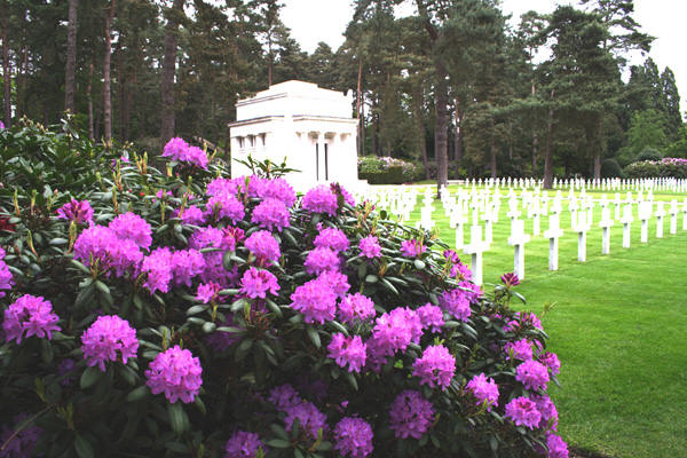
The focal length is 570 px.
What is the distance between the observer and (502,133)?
153 feet

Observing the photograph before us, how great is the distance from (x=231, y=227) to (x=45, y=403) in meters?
0.88

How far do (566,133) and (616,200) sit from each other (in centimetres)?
2430

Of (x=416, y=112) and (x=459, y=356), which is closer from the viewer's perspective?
(x=459, y=356)

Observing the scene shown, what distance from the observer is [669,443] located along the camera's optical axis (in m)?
3.46

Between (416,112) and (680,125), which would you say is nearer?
(416,112)

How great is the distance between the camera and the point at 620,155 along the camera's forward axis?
53188 millimetres

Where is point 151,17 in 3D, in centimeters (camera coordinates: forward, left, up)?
(2123, 720, 793)

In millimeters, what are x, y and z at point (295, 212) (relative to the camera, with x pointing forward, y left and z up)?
(2656, 223, 78)

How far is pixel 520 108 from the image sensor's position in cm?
3531

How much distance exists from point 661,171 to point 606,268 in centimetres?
3928

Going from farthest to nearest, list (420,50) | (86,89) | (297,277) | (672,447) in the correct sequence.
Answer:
1. (86,89)
2. (420,50)
3. (672,447)
4. (297,277)

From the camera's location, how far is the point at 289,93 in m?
29.5

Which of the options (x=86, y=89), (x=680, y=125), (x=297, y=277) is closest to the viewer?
(x=297, y=277)

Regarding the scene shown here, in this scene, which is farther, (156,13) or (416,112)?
(416,112)

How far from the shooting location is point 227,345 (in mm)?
1993

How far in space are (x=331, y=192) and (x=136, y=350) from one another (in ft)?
3.61

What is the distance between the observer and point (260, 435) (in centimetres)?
195

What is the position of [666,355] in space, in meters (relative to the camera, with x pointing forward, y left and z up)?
(4.98, -2.85, -1.11)

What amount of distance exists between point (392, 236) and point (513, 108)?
35105 mm

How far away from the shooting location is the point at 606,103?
3325 cm

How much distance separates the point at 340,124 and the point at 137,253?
28745 millimetres

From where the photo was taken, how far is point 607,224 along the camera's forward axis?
10.4 meters
